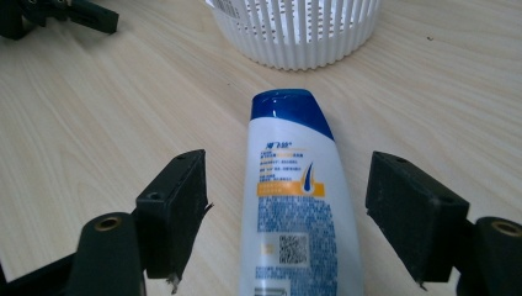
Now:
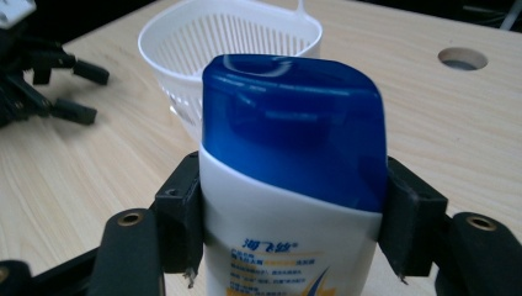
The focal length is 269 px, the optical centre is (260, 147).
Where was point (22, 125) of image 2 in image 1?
[40, 34]
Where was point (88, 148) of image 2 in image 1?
[113, 58]
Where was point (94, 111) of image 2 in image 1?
[115, 14]
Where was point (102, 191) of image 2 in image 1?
[135, 102]
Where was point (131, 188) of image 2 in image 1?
[165, 98]
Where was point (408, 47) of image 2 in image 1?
out of view
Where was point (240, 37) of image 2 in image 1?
out of view
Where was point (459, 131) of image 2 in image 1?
out of view
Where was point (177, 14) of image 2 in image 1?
out of view
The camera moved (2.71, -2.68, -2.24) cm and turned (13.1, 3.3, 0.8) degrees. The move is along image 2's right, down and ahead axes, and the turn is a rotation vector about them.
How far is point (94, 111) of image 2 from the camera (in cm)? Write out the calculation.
Match in image 1: (115, 14)
Lens distortion: small
With the camera's turn undone = (115, 14) rotated by (-13.1, -3.3, -0.8) degrees = (106, 83)
Shift in y = 83 - 111 = -28 px
Pixels from centre = 83 - 147 = -64 px
Depth = (focal length * move down - pixels from centre * move ahead) / shift = (269 * (-2.68) - (-64) * (-2.24)) / (-28) = (-720.92 - 143.36) / (-28) = -864.28 / (-28) = 30.9 cm
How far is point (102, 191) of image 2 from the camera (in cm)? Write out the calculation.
Match in image 1: (135, 102)
Lens distortion: small
With the camera's turn undone = (135, 102) rotated by (-13.1, -3.3, -0.8) degrees = (117, 165)
Shift in y = 165 - 191 = -26 px
Pixels from centre = 165 - 147 = 18 px
Depth = (focal length * move down - pixels from centre * move ahead) / shift = (269 * (-2.68) - 18 * (-2.24)) / (-26) = (-720.92 - (-40.32)) / (-26) = -680.6 / (-26) = 26.2 cm
